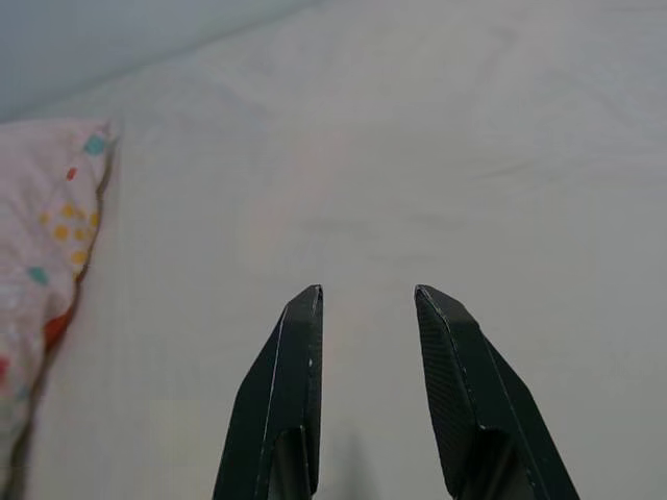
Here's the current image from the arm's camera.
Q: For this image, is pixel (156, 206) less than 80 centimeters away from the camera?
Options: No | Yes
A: Yes
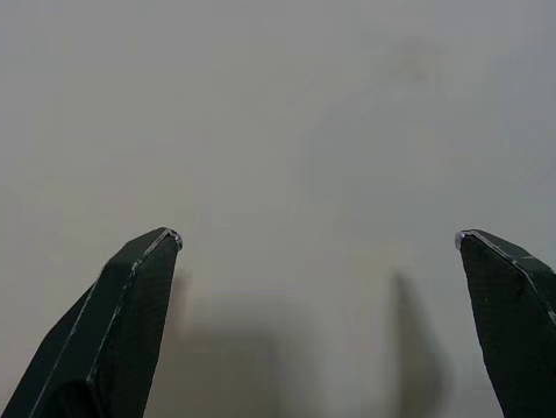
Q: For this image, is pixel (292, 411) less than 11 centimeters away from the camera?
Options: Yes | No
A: No
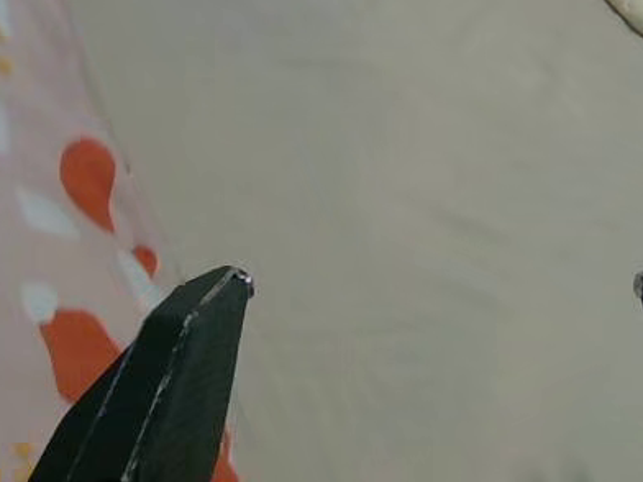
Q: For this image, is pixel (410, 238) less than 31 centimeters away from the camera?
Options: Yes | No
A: No
